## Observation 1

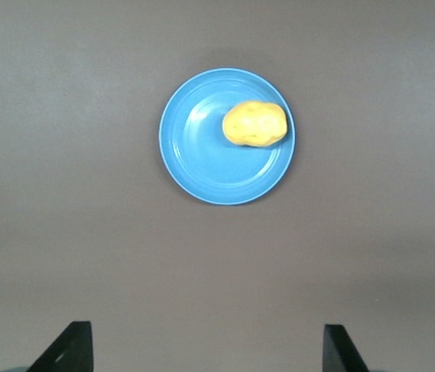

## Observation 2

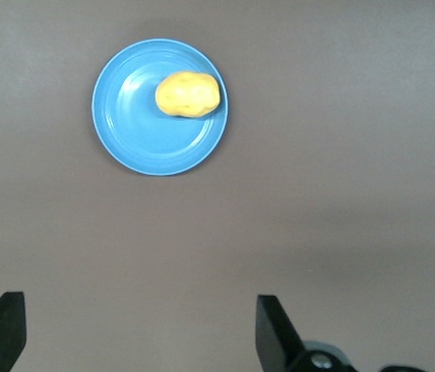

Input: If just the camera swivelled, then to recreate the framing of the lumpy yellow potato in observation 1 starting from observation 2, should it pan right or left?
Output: Left
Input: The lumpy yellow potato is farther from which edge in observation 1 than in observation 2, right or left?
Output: Left
